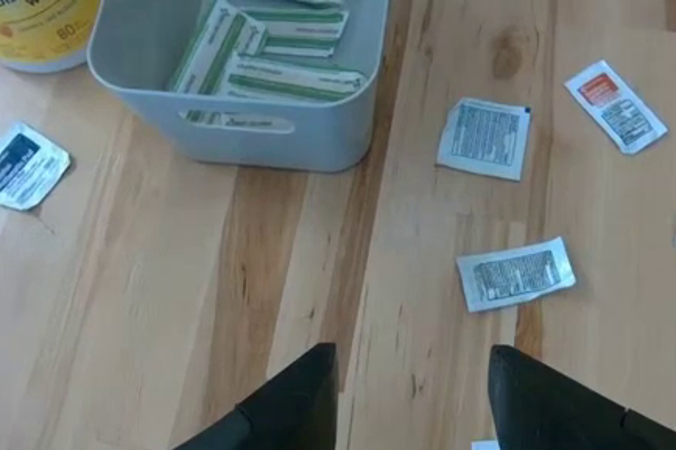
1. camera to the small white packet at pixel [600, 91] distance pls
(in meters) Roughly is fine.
About 0.31 m
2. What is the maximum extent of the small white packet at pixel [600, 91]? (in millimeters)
About 63 mm
